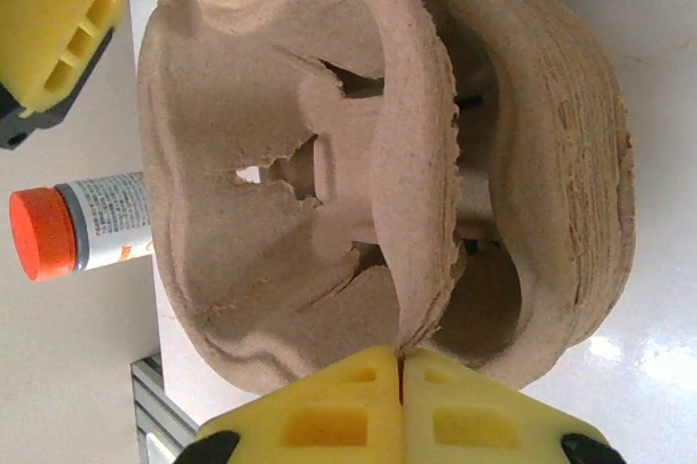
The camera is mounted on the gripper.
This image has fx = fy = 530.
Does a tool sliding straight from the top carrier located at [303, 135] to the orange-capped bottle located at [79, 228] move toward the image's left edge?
yes
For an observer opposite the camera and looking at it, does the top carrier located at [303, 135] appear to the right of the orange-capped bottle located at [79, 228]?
no
